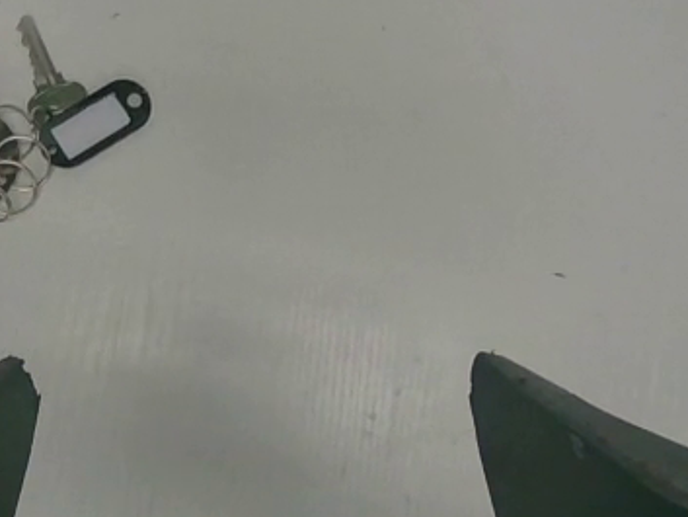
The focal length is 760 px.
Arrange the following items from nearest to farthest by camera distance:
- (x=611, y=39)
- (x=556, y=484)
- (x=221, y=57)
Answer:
(x=556, y=484) → (x=221, y=57) → (x=611, y=39)

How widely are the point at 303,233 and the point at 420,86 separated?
0.080 metres

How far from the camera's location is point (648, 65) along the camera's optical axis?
344 millimetres

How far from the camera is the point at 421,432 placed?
12.17 inches

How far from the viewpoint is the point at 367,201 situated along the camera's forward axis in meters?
0.316

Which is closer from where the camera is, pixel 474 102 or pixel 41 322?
pixel 41 322

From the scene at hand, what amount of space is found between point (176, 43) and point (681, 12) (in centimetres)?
21.9

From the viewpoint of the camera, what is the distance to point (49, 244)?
293mm

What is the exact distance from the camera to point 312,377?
304 mm

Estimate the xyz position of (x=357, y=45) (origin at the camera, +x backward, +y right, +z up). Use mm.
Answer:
(-323, 5, 89)

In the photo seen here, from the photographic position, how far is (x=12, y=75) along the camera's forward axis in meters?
0.298

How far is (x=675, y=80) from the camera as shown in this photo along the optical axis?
346 millimetres

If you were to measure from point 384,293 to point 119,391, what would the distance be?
11.3 centimetres

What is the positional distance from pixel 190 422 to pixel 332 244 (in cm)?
9.1

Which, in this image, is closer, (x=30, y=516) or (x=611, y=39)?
(x=30, y=516)

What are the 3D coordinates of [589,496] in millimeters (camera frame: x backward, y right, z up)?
(-101, 32, -31)

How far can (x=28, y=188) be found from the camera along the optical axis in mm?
292

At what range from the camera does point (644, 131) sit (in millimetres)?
340

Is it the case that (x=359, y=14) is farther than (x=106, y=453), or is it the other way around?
(x=359, y=14)

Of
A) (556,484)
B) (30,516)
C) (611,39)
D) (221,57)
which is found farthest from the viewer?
(611,39)

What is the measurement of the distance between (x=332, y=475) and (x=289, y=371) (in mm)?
44

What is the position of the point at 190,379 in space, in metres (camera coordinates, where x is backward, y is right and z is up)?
(-0.296, -0.061, -0.048)

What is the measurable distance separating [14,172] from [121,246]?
2.04 inches
